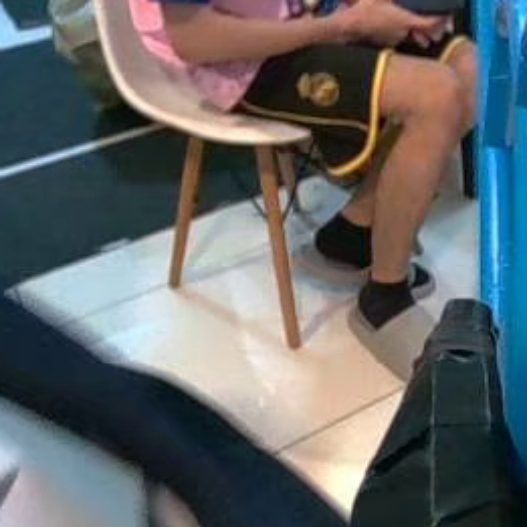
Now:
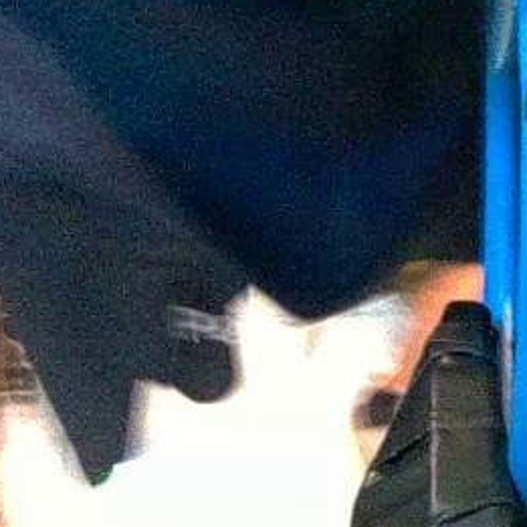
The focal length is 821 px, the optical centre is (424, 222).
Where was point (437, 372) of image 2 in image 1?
on the gripper
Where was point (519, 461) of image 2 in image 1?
moved
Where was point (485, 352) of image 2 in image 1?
on the gripper
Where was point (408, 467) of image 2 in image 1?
on the gripper
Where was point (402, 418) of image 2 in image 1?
on the gripper
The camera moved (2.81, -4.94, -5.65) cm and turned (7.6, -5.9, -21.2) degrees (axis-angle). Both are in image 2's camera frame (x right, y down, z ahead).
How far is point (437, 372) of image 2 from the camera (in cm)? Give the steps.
Same point in image 1: it moves with the camera, so can't triangulate
Depth by eye ~ 8.1 cm
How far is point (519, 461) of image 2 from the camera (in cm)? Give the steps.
Same point in image 1: it moved, so can't triangulate
Depth by eye ~ 7.1 cm
